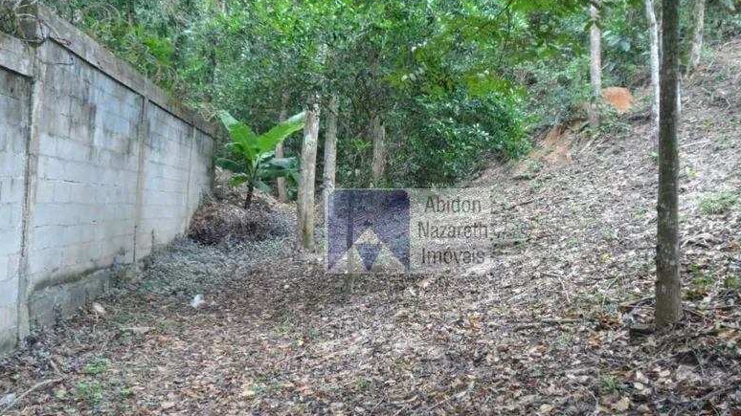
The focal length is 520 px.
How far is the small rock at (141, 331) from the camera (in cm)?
527.3
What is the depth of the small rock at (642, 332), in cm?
345.9
